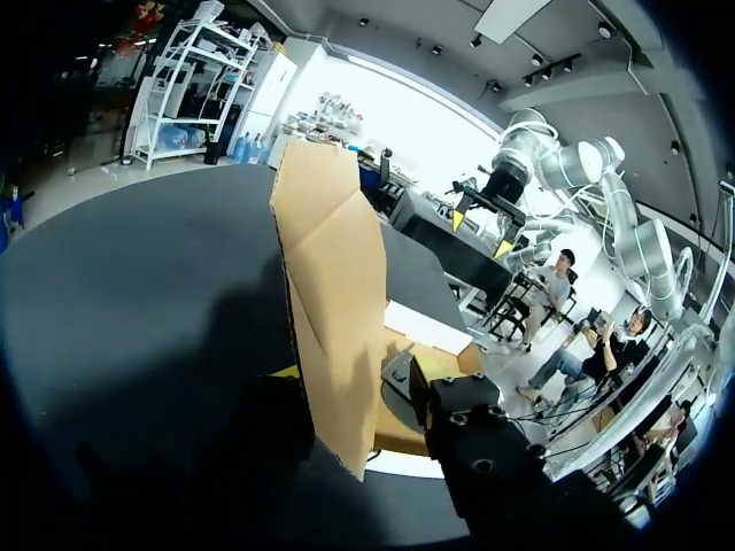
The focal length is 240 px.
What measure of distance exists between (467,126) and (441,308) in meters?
5.172

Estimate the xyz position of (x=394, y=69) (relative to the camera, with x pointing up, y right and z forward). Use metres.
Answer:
(3.920, 0.483, 3.540)

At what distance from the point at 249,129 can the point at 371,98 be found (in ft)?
8.224

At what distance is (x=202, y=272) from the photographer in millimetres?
226

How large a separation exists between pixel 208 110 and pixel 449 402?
3924 mm

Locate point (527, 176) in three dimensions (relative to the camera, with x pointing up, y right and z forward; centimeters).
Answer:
(18.3, 31.0, 37.7)

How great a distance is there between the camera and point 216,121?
2445 millimetres

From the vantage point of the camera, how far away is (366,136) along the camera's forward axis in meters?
4.405

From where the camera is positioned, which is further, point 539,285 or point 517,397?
point 539,285

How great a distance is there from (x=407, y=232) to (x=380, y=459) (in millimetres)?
1226

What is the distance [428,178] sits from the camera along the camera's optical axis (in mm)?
4663

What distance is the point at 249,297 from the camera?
237 millimetres

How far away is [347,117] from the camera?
4.280 meters

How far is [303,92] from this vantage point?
3.823 m

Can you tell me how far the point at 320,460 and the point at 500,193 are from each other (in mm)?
469

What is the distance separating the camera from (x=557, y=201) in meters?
4.168

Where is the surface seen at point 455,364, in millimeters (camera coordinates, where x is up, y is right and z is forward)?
(-134, 120, 307)

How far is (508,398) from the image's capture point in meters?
1.566

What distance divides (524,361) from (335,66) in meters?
6.136

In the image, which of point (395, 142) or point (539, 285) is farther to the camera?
point (395, 142)

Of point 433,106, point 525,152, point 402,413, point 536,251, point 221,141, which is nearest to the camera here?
point 402,413

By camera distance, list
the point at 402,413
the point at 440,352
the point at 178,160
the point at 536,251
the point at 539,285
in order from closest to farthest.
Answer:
the point at 402,413, the point at 440,352, the point at 536,251, the point at 539,285, the point at 178,160

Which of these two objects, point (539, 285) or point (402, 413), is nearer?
point (402, 413)
